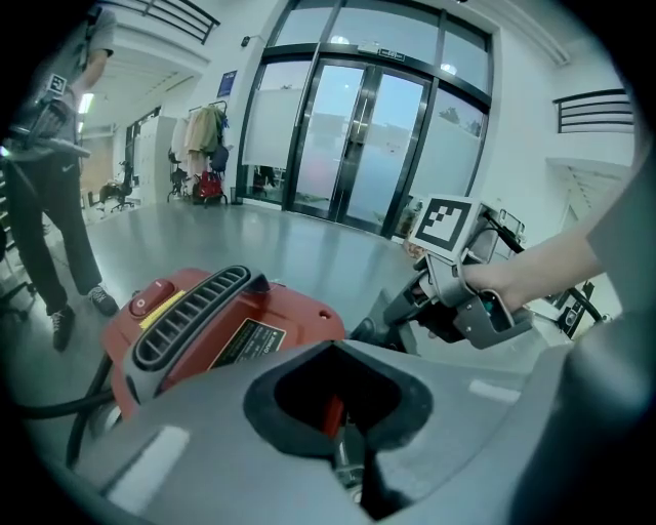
Checking: how far is the surface at (242, 175) from my camera right now (m)? Answer: 2.12
Tell me the distance from the viewpoint to the surface at (323, 208). In m, please. Answer: 2.15
Find which of the surface at (271, 190) and the surface at (355, 300) lies farther from the camera. Answer: surface at (271, 190)
Please tell me whether the surface at (279, 134) or the surface at (262, 235) is farther from the camera. Answer: surface at (279, 134)
Give me the range from the camera to the surface at (295, 143). In m, please. Answer: 1.74
Give an estimate of the distance between the surface at (323, 208) and the surface at (295, 143). In m, please. Answer: 1.00
Measure the straight-line distance from the surface at (242, 175) to the surface at (279, 134). In m, please. Answer: 0.89
